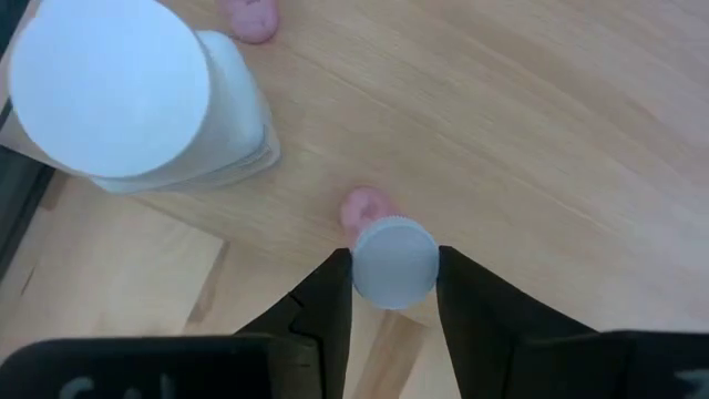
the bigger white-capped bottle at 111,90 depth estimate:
7.0 cm
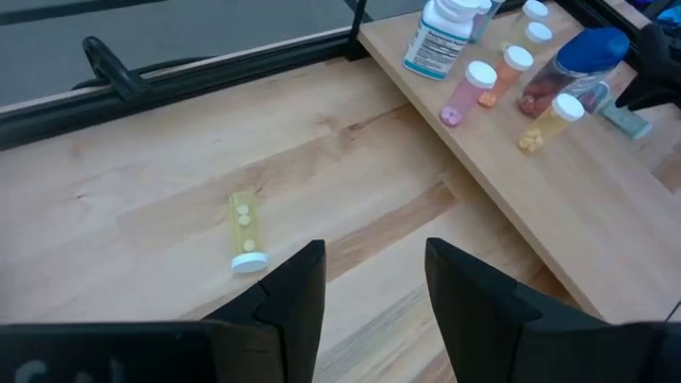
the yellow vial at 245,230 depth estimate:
28.8 cm
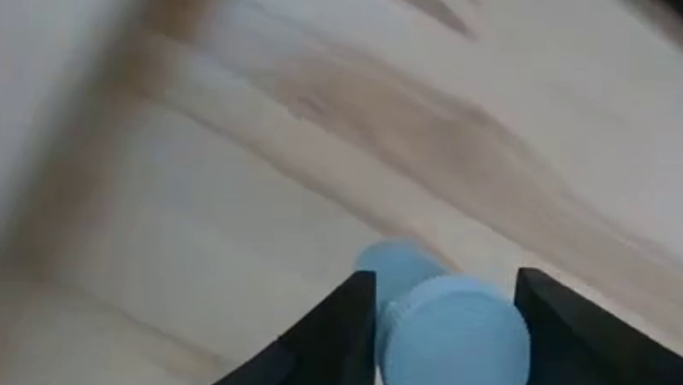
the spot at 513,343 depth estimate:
8.8 cm
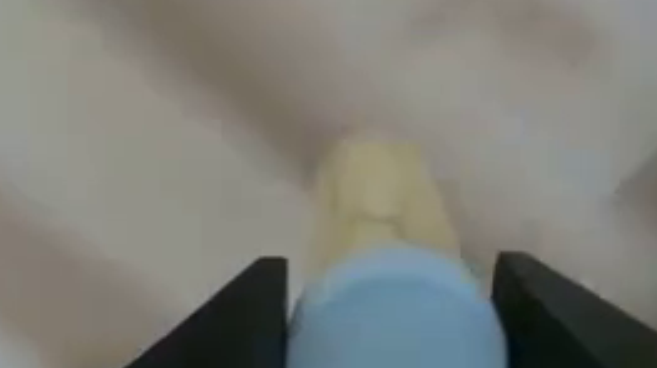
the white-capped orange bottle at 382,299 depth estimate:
8.9 cm
